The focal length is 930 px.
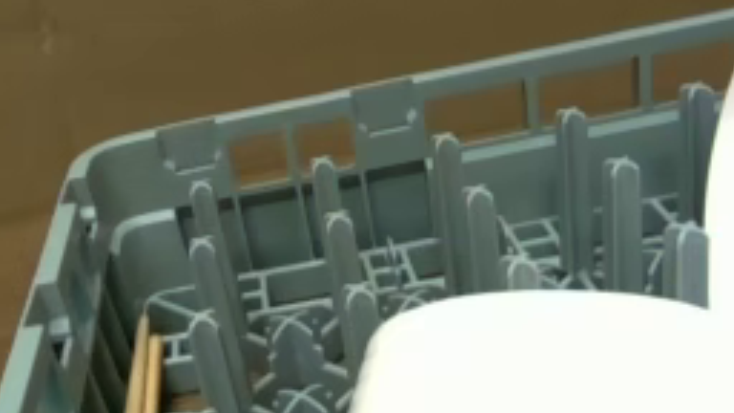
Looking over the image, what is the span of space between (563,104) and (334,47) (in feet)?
0.558

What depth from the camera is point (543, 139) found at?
461 millimetres

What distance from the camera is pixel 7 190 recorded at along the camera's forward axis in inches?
24.07

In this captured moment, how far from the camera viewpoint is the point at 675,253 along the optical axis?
0.320 m

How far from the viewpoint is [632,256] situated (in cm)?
39.1

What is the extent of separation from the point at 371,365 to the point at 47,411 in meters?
0.105

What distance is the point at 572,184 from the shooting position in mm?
450

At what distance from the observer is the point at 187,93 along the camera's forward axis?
59.8cm

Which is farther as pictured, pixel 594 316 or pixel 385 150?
pixel 385 150

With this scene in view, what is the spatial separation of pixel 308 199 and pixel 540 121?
0.115m

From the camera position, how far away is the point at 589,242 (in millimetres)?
444

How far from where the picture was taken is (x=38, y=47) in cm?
57.2

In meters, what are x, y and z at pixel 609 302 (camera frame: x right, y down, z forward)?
(0.056, 0.023, 0.237)

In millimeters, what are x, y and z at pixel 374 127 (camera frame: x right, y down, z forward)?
(2, -37, 450)

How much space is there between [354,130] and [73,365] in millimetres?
185

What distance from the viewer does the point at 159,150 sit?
0.437 m

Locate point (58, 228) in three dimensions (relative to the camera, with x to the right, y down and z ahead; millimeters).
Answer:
(-124, 9, 360)

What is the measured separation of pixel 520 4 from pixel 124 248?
0.300 metres

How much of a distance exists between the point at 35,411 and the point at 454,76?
0.254 m
